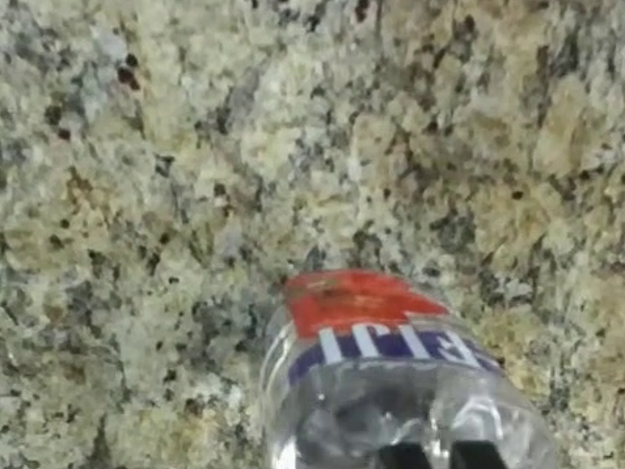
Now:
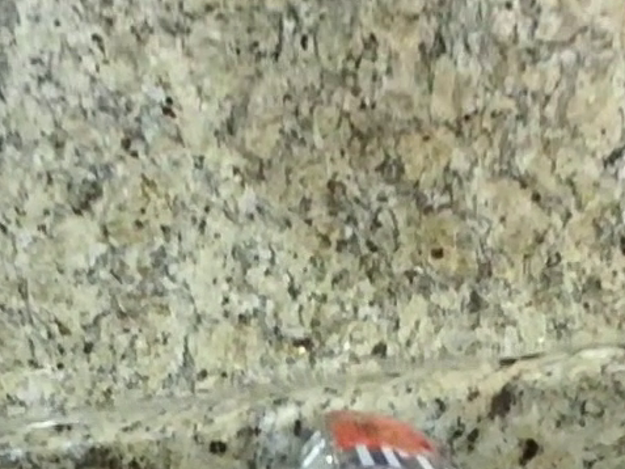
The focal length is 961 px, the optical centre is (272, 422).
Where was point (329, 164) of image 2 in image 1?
[363, 206]
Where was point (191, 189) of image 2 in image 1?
[146, 204]
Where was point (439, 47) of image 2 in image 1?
[569, 60]
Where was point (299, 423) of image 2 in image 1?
out of view
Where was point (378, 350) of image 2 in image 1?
out of view
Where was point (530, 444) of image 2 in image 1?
out of view
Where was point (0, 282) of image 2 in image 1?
out of view
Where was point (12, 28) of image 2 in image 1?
out of view
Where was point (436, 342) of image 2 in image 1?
out of view
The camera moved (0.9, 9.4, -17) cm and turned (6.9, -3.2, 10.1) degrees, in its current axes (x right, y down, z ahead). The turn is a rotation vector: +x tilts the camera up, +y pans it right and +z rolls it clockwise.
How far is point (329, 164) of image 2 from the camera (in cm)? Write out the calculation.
Match in image 1: (363, 206)
Lens distortion: small
With the camera's turn undone = (363, 206) rotated by (-6.9, 3.2, -10.1) degrees = (386, 306)
Parallax in y = 306 − 164 = 142 px
Pixels from centre = 306 − 422 = -116 px
Depth = (focal length × move down − pixels from centre × move ahead) ÷ parallax = (961 × 9.4 − (-116) × (-17)) ÷ 142 = (9033.4 − 1972) ÷ 142 = 7061.4 ÷ 142 = 49.7 cm
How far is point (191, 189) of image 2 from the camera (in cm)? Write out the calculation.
Match in image 1: (146, 204)
Lens distortion: small
With the camera's turn undone = (146, 204) rotated by (-6.9, 3.2, -10.1) degrees = (177, 343)
Parallax in y = 343 − 189 = 154 px
Pixels from centre = 343 − 422 = -79 px
Depth = (focal length × move down − pixels from centre × move ahead) ÷ parallax = (961 × 9.4 − (-79) × (-17)) ÷ 154 = (9033.4 − 1343) ÷ 154 = 7690.4 ÷ 154 = 49.9 cm
